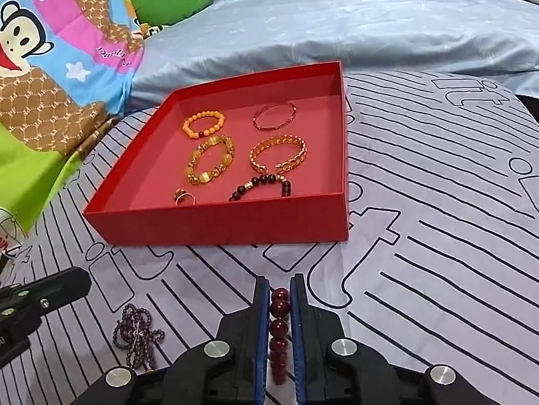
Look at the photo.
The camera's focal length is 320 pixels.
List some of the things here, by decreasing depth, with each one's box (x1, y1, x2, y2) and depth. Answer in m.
1. red box: [83, 62, 349, 246], 0.333 m
2. gold bracelet: [185, 135, 235, 185], 0.323 m
3. gold bracelet: [249, 135, 307, 174], 0.307 m

